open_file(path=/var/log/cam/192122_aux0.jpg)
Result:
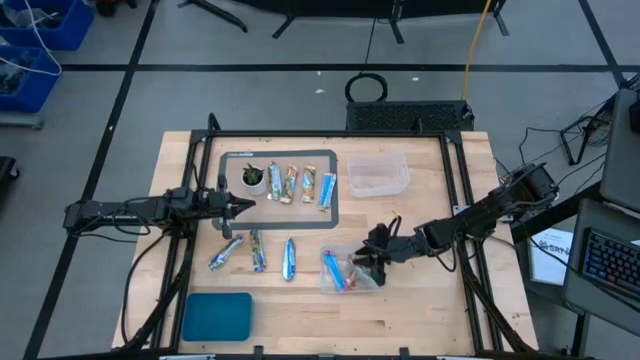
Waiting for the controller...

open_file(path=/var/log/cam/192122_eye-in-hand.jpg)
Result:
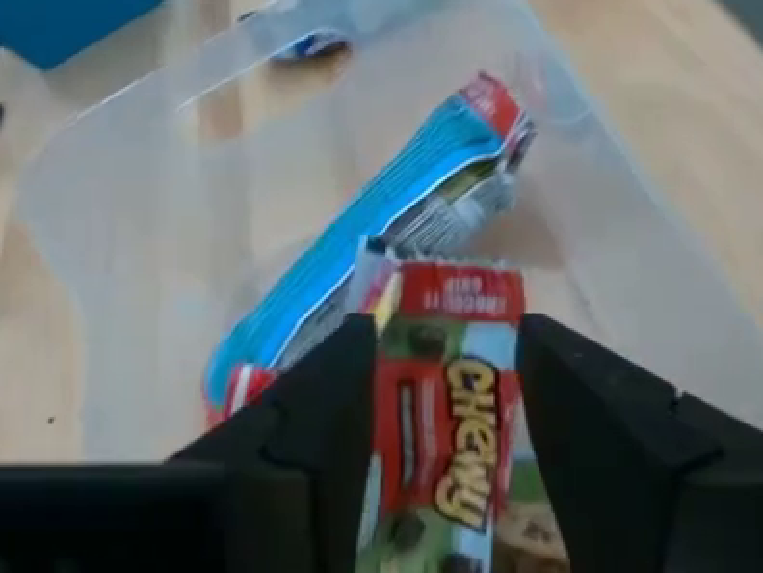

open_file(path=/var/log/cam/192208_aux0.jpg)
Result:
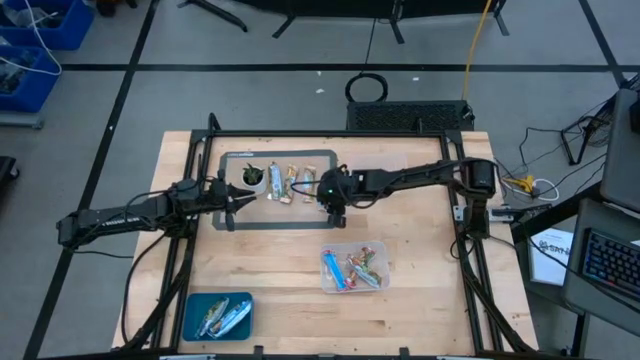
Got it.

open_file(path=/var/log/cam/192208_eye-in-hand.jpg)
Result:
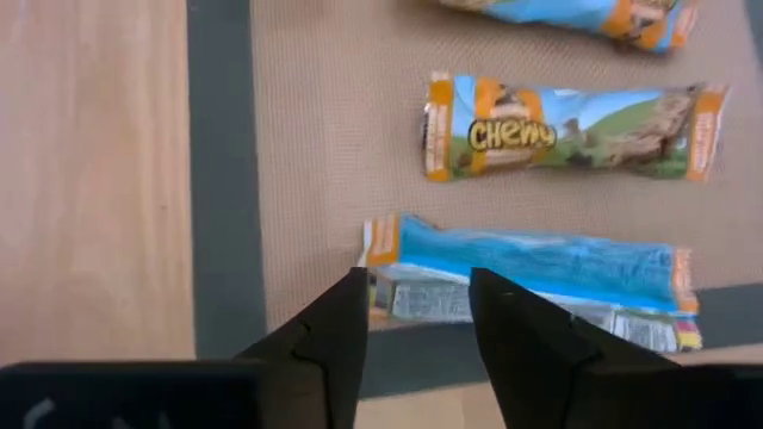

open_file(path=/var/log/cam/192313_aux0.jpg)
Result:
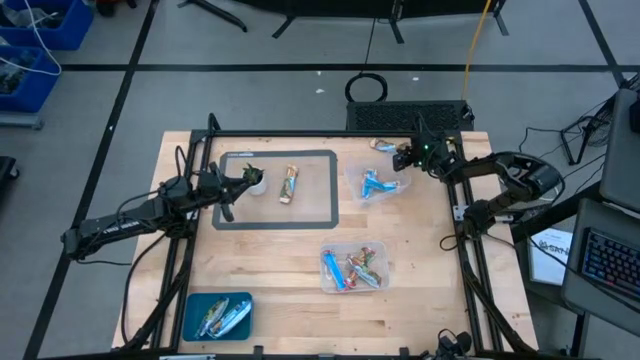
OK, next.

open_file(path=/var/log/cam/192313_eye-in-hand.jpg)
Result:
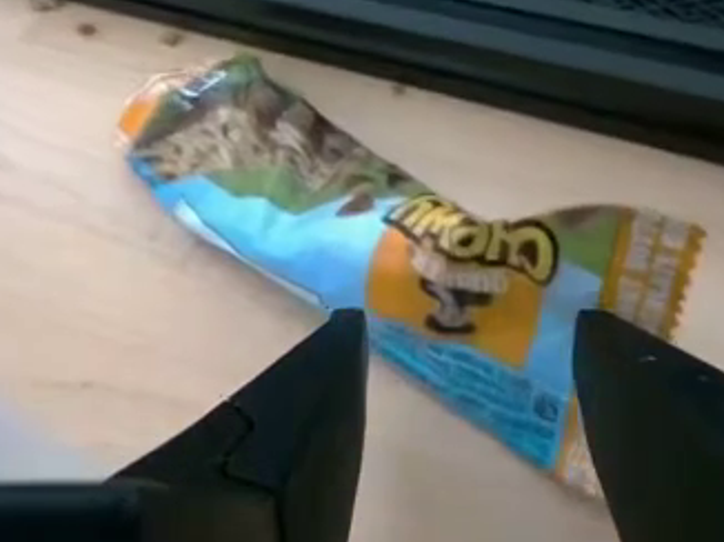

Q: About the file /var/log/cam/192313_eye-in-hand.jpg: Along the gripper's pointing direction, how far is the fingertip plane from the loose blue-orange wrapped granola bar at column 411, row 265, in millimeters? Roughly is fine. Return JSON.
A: {"result_mm": 15}
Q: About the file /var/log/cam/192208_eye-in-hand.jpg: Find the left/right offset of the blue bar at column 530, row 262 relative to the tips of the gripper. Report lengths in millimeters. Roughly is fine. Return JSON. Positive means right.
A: {"right_mm": 44}
